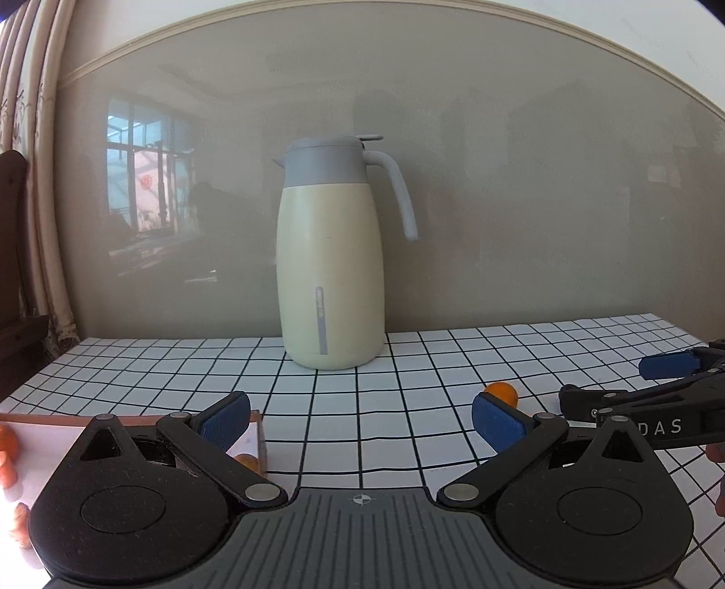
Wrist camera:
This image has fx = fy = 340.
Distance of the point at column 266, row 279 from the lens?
51.1 cm

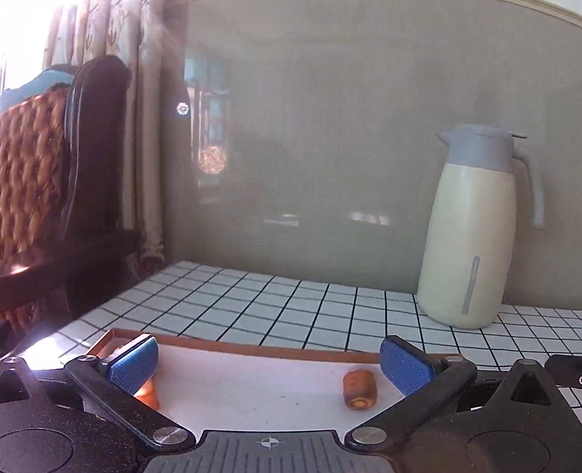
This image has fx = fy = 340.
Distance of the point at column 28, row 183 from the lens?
47.6 cm

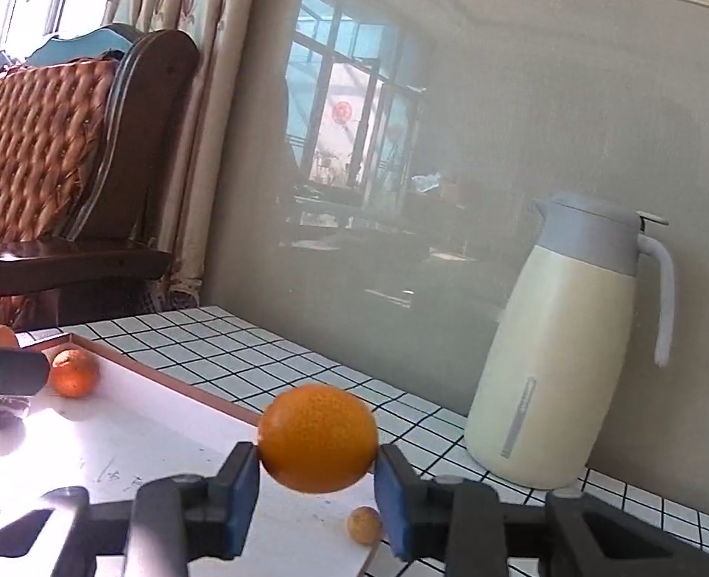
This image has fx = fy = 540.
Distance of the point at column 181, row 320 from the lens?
71.5 cm

